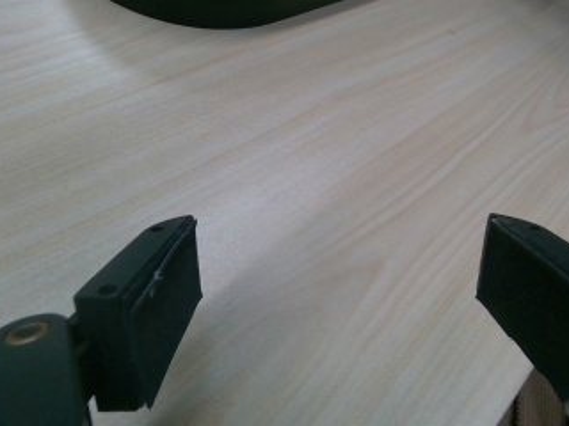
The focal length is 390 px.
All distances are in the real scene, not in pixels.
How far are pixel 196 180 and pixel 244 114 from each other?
0.135 feet

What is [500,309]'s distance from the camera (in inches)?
3.41

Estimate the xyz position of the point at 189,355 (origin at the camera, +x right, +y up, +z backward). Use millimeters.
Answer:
(-30, -46, -125)

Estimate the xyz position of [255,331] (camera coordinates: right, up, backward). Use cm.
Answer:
(-1.0, -4.0, -13.2)

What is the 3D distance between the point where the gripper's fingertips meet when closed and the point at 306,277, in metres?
0.037

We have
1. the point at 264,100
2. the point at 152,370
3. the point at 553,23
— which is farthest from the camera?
the point at 553,23

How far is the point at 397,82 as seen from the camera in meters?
0.210

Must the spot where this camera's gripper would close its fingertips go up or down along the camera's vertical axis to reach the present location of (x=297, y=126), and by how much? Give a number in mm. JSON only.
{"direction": "up", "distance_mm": 47}

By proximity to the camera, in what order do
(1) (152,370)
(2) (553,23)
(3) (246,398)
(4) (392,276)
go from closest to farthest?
(1) (152,370) → (3) (246,398) → (4) (392,276) → (2) (553,23)

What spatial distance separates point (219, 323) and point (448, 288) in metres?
0.094

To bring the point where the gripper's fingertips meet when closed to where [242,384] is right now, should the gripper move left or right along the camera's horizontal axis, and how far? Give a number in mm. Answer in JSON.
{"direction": "left", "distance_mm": 28}

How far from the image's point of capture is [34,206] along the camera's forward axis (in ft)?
0.445

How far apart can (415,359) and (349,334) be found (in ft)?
0.087

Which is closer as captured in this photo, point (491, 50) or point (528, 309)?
point (528, 309)

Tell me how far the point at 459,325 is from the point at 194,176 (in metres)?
0.121

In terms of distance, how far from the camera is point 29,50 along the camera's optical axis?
6.48 inches

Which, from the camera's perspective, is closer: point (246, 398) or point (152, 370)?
point (152, 370)

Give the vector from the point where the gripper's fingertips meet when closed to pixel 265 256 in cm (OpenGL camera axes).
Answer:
(-2.2, -0.9, -3.3)

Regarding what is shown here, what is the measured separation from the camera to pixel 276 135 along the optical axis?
6.82 inches

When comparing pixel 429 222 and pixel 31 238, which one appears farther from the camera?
pixel 429 222

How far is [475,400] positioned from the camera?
0.138 meters

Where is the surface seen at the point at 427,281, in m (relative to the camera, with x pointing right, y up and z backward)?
(0.059, -0.028, -0.156)

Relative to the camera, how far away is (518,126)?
8.52 inches

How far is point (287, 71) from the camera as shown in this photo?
19.3 cm

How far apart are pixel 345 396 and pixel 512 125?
18.1cm

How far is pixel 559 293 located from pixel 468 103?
0.176m

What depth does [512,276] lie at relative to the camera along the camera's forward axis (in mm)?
81
